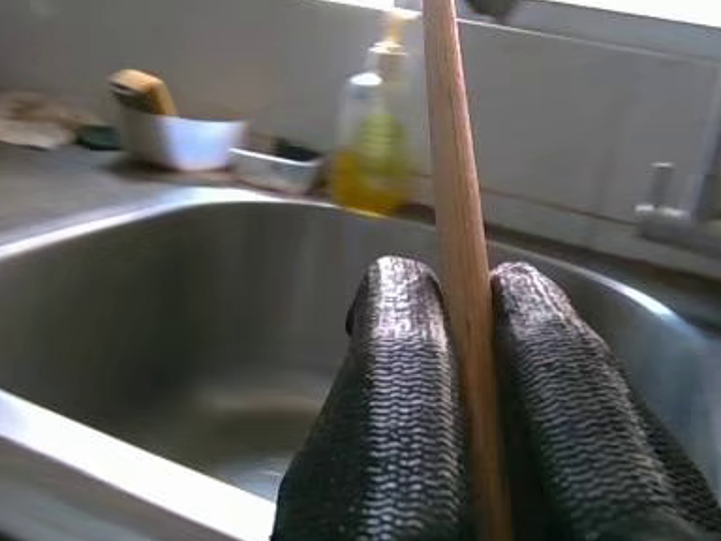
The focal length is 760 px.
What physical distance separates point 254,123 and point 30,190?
26.8 centimetres

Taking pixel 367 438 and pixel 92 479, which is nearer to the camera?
pixel 367 438

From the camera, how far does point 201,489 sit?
0.282m

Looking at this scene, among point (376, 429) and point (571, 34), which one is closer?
point (376, 429)

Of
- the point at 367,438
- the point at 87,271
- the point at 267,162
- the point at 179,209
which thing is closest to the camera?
the point at 367,438

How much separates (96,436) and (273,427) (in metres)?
0.403

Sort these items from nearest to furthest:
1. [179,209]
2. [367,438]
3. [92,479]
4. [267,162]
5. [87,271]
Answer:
1. [367,438]
2. [92,479]
3. [87,271]
4. [179,209]
5. [267,162]

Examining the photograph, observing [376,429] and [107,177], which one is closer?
[376,429]

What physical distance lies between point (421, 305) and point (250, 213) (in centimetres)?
61.7

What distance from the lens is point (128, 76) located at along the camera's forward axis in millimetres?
734

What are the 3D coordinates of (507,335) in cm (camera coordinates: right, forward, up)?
(1.5, 7.8, -0.7)

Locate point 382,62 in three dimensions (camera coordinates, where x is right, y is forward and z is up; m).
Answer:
(0.019, 0.687, 0.189)

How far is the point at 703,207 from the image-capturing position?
56.0cm

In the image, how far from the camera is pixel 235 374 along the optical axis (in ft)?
2.333

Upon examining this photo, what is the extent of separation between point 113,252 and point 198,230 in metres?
0.097

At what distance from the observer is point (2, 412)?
1.019ft

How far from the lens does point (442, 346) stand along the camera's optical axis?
7.5cm

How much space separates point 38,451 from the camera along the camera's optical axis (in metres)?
0.288

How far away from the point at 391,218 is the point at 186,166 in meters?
0.206

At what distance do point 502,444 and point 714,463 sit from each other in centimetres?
37.9

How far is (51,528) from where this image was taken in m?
0.253

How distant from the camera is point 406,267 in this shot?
0.090 m

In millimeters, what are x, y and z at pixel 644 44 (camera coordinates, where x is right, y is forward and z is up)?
(262, 686, 209)
